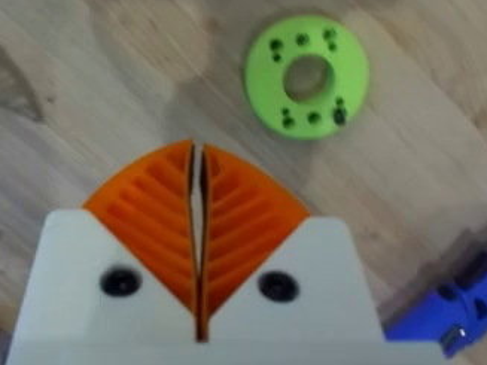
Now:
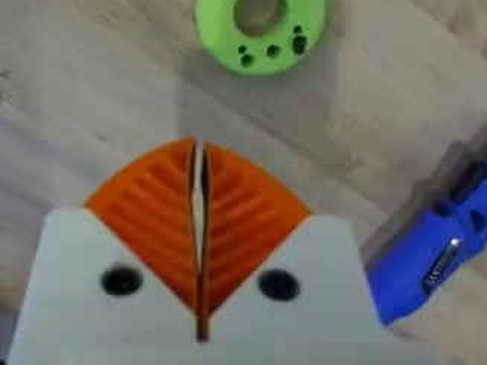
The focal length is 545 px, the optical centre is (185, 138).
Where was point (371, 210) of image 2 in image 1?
[378, 284]
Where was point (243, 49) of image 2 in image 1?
[286, 112]
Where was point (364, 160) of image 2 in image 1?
[379, 234]
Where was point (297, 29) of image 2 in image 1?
[339, 101]
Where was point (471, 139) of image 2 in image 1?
[481, 230]
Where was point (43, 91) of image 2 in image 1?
[84, 121]
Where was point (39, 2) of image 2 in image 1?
[98, 36]
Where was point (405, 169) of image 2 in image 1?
[415, 248]
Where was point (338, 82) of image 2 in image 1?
[366, 156]
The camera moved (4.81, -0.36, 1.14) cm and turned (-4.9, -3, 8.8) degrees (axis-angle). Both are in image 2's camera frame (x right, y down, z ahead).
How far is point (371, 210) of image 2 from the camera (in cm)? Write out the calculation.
Match in image 1: (378, 284)
Lens distortion: small
Corrected for the turn = (378, 284) rotated by (4.9, 3, -8.8) degrees = (424, 204)
Parallax in x = 424 − 371 = 53 px
Pixels from centre = 424 − 185 = 239 px
Depth = (focal length × move right − pixels from centre × move ahead) / parallax = (545 × 4.81 − 239 × 1.14) / 53 = (2621.45 − 272.46) / 53 = 2348.99 / 53 = 44.3 cm
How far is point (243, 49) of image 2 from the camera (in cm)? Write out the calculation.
Match in image 1: (286, 112)
Lens distortion: small
Corrected for the turn = (286, 112) rotated by (4.9, 3, -8.8) degrees = (308, 47)
Parallax in x = 308 − 243 = 65 px
Pixels from centre = 308 − 185 = 123 px
Depth = (focal length × move right − pixels from centre × move ahead) / parallax = (545 × 4.81 − 123 × 1.14) / 65 = (2621.45 − 140.22) / 65 = 2481.23 / 65 = 38.2 cm
